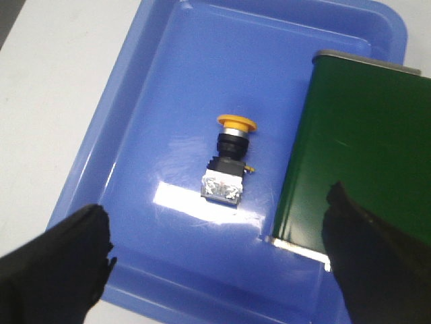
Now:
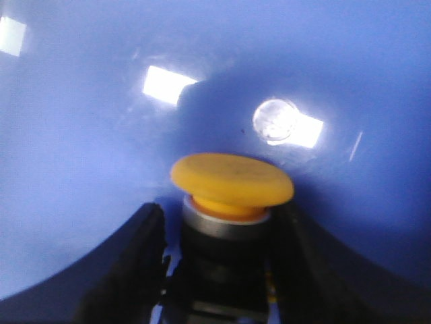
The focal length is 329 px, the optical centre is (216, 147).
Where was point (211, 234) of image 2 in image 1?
[221, 137]
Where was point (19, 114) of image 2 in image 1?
[148, 114]
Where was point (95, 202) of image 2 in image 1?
[175, 146]
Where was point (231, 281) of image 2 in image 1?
[228, 154]
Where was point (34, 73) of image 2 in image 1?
[155, 100]
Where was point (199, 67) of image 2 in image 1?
[216, 97]
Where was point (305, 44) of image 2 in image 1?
[253, 88]
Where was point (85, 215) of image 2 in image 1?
[170, 151]
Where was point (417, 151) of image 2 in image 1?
[296, 122]
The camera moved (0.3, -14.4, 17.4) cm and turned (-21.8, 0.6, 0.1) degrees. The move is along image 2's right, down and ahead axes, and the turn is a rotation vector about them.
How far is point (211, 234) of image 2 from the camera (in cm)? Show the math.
Match in image 1: (221, 137)
Lens distortion: small
Corrected for the turn = (221, 137) rotated by (21.8, -0.6, -0.1) degrees = (218, 4)
Shift in y = 4 − 234 = -230 px
Pixels from centre = 4 − 147 = -143 px
Depth = (focal length × move down − pixels from centre × move ahead) ÷ shift = (329 × (-14.4) − (-143) × 17.4) ÷ (-230) = (-4737.6 − (-2488.2)) ÷ (-230) = -2249.4 ÷ (-230) = 9.8 cm
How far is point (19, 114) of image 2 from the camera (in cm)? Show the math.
Match in image 1: (148, 114)
Lens distortion: small
Corrected for the turn = (148, 114) rotated by (21.8, -0.6, -0.1) degrees = (136, -25)
Shift in y = -25 − 114 = -139 px
Pixels from centre = -25 − 147 = -172 px
Depth = (focal length × move down − pixels from centre × move ahead) ÷ shift = (329 × (-14.4) − (-172) × 17.4) ÷ (-139) = (-4737.6 − (-2992.8)) ÷ (-139) = -1744.8 ÷ (-139) = 12.6 cm
